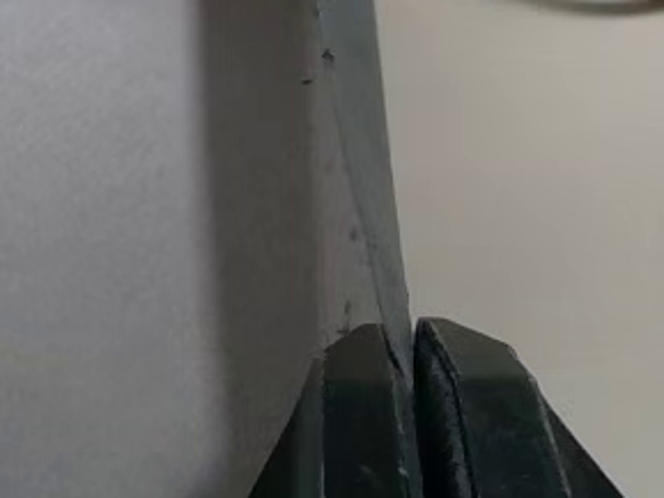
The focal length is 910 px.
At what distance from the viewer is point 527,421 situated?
0.233 ft

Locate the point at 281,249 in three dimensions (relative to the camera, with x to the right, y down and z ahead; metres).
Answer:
(-0.006, 0.000, 0.117)

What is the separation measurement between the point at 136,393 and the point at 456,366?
0.152 feet

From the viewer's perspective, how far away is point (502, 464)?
0.07 metres

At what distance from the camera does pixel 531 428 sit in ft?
0.23

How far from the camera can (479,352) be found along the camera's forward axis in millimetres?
79

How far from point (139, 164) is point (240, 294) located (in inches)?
0.95

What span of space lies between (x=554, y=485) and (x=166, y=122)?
0.08 metres

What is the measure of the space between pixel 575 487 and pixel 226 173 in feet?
0.23

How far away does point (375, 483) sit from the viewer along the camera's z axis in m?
0.07

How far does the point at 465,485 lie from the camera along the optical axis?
66 millimetres

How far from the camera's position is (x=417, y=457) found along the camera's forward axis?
7.3cm

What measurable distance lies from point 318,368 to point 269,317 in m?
0.03

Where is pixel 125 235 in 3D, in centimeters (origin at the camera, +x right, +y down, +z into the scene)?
(-2.7, -0.2, 11.8)

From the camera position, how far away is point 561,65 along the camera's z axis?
0.478 feet

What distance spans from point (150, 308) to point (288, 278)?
1.8cm

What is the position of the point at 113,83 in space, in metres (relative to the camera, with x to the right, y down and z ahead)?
(-0.031, -0.023, 0.128)

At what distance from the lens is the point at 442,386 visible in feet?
0.25
